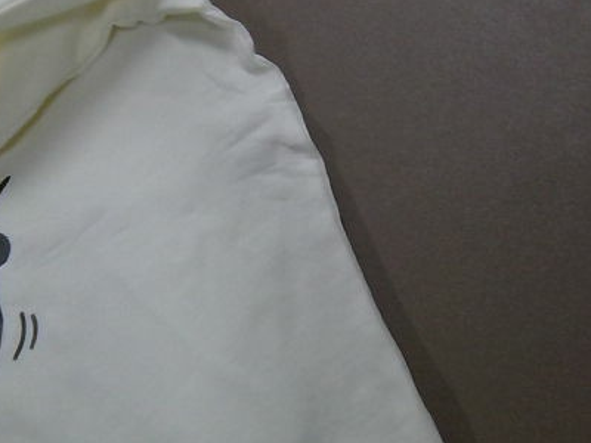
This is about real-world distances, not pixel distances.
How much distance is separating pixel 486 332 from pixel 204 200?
0.131 m

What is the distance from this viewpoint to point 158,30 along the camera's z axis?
338 millimetres

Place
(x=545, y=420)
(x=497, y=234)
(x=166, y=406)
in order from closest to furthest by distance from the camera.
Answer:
1. (x=545, y=420)
2. (x=497, y=234)
3. (x=166, y=406)

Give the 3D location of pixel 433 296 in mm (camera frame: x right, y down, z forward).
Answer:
(50, 27, 245)

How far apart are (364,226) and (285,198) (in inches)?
1.41

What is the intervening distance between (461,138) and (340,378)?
101 mm

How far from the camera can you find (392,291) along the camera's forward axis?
252mm

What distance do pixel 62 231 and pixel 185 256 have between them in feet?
0.224

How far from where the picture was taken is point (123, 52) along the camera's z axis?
342 mm

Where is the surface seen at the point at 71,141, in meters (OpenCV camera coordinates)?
(-0.106, -0.038, 0.336)

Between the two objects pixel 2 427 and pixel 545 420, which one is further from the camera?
pixel 2 427

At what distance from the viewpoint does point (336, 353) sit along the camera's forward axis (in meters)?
0.250

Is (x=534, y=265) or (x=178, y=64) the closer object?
(x=534, y=265)

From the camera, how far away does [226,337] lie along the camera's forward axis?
270 mm

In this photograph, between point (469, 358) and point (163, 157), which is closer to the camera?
point (469, 358)

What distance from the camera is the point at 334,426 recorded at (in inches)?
9.56

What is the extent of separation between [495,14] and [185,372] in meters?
0.186

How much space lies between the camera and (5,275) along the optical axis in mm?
328

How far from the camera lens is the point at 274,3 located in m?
0.312

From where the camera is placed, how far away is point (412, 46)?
0.277m

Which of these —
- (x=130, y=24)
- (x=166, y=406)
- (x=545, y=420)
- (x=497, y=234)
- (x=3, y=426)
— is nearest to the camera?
(x=545, y=420)

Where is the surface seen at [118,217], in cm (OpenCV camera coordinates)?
(-7.8, -0.1, 31.0)
